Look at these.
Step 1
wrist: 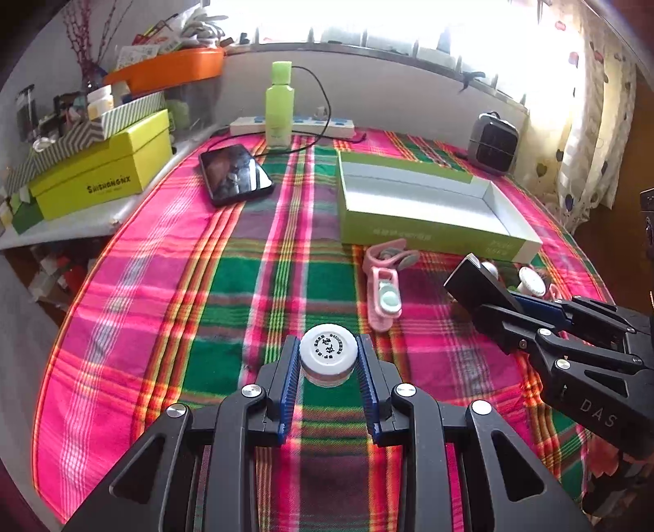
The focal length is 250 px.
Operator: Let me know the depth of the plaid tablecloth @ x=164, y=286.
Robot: Approx. 17.5 centimetres
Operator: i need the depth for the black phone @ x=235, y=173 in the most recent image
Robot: Approx. 28.4 centimetres
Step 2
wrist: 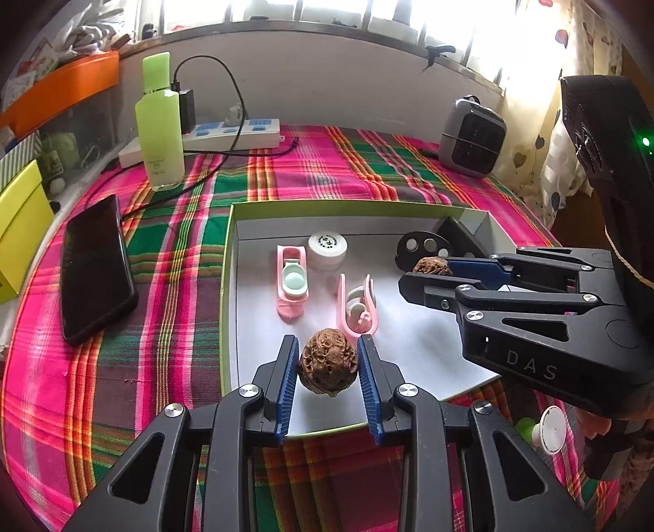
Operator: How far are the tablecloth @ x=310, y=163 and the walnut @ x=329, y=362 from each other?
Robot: Approx. 25.7 centimetres
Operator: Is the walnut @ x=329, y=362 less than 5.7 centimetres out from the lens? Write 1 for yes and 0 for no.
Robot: 0
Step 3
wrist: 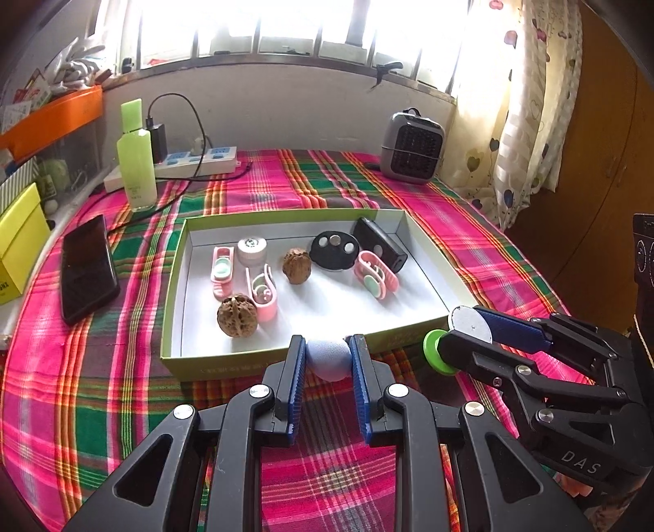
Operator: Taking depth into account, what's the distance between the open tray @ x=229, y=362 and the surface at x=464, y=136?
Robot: Approx. 79.0 centimetres
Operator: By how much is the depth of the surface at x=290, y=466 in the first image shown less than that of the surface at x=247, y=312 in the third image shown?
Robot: 5.4 centimetres
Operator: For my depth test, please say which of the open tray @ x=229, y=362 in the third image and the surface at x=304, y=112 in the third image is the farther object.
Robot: The surface at x=304, y=112 in the third image
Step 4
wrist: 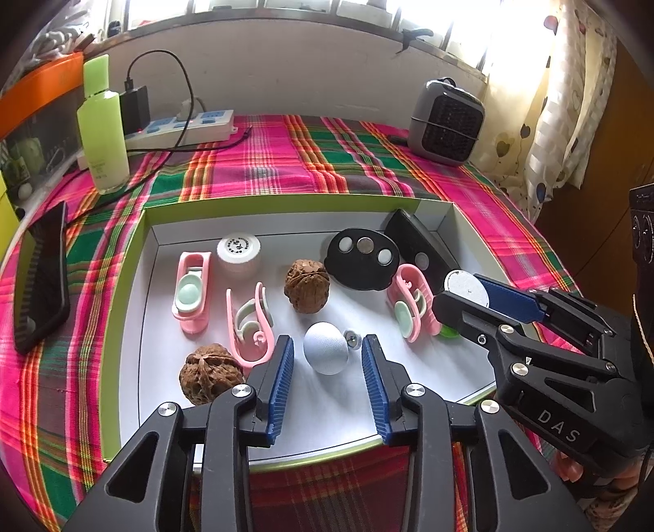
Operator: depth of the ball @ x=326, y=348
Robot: Approx. 11.1 centimetres
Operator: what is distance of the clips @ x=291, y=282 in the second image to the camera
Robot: Approx. 14.1 centimetres
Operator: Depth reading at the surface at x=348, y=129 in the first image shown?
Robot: Approx. 43.6 centimetres
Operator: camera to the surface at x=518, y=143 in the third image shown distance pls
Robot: Approx. 41.5 centimetres
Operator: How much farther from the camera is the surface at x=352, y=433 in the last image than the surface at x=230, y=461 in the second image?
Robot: 6.0 centimetres
